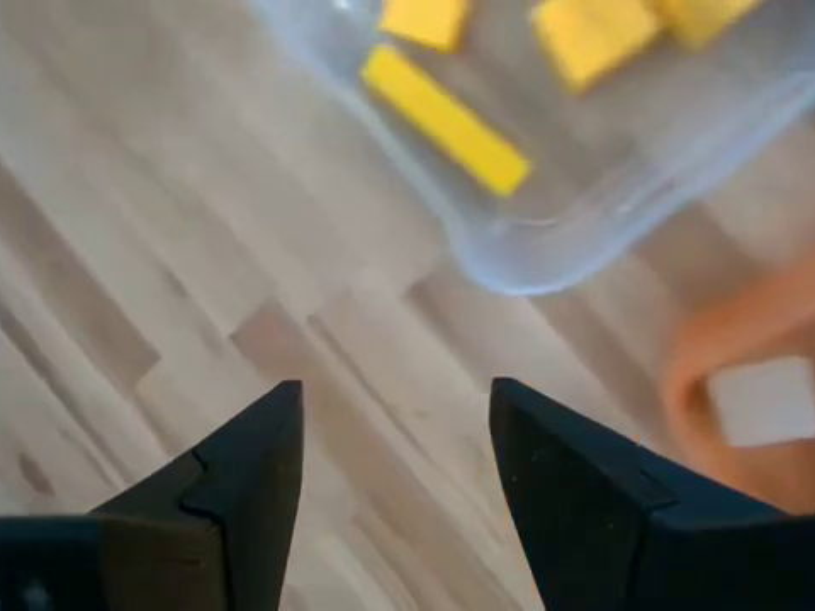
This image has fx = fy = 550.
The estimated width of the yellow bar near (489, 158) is 1.7 centimetres.
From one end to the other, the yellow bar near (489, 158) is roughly 7.7 centimetres.
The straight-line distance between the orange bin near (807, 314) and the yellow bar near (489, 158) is 11.0 centimetres.
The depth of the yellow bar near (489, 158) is 20.8 centimetres.
